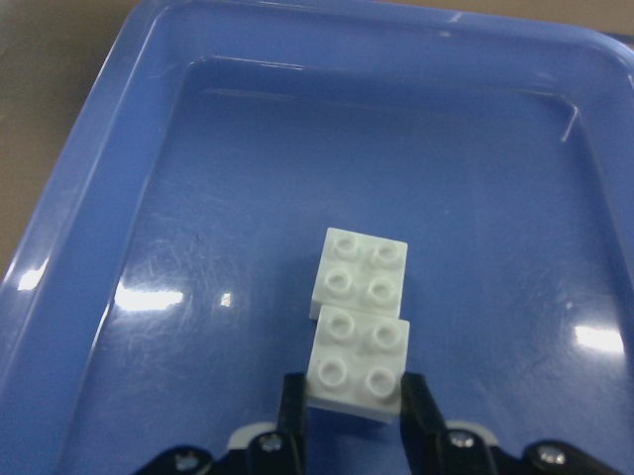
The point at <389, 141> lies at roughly 23.4 centimeters from the camera.
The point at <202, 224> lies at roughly 20.1 centimeters from the camera.
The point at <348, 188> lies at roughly 21.7 centimeters from the camera.
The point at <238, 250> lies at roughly 19.5 centimeters from the camera.
